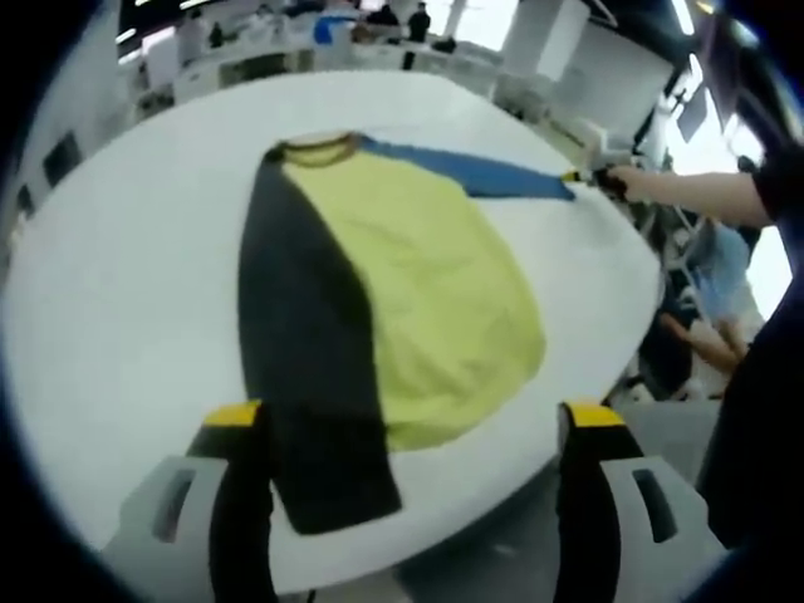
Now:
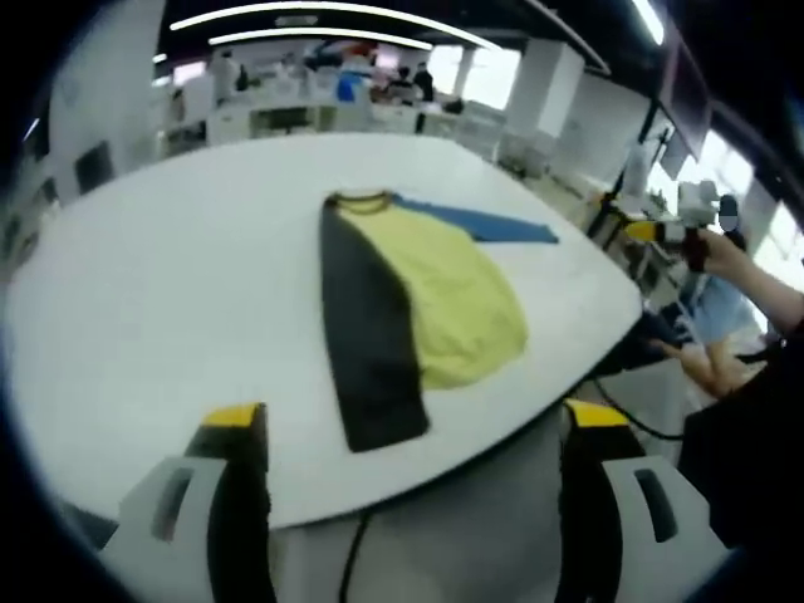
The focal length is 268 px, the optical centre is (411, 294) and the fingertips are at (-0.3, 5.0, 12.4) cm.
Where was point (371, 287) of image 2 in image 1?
[313, 284]
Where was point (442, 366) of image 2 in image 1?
[420, 417]
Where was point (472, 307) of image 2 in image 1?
[466, 302]
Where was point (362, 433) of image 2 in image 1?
[307, 511]
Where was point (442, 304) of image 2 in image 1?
[421, 304]
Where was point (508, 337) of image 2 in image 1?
[517, 353]
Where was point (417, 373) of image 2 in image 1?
[382, 431]
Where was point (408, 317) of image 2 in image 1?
[370, 336]
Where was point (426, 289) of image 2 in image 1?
[397, 277]
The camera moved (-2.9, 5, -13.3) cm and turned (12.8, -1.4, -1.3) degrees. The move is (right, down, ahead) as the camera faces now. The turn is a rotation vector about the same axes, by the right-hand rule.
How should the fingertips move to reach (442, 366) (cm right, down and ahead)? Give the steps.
Match in image 1: (420, 417)
Lens distortion: small
Without the rotation = (420, 417) rotated by (-12.8, 1.4, 1.3) degrees = (424, 500)
Shift in y = 500 − 366 = 134 px
Pixels from centre = 500 − 294 = 206 px
Depth = (focal length × move down − pixels from centre × move ahead) / shift = (268 × 5 − 206 × (-13.3)) / 134 = (1340 − (-2739.8)) / 134 = 4079.8 / 134 = 30.4 cm
Right of the camera ≈ 3.6 cm
Down from the camera ≈ 8.4 cm
From the fingertips = (right, down, depth) − fingertips = (3.6, 8.4, 30.4) − (-0.3, 5.0, 12.4) = (3.9, 3.4, 18.0) cm
Between the fingers? no
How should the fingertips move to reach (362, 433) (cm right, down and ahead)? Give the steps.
Match in image 1: (307, 511)
Lens distortion: too large to triangulate
Depth by eye ≈ 23.3 cm
Right of the camera ≈ -4.8 cm
Down from the camera ≈ 13.6 cm
From the fingertips = (right, down, depth) − fingertips = (-4.8, 13.6, 23.3) − (-0.3, 5.0, 12.4) = (-4.5, 8.6, 10.9) cm
Between the fingers? no
